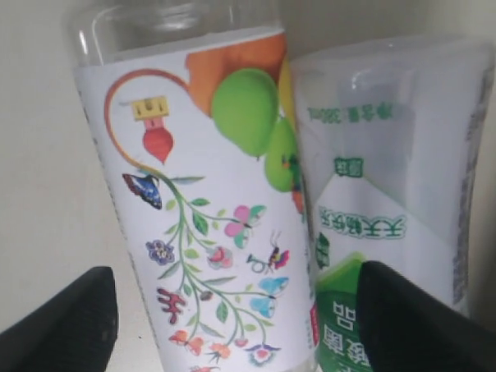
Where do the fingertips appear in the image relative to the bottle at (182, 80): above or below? below
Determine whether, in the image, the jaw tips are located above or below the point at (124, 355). above
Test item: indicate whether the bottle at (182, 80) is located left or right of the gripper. left
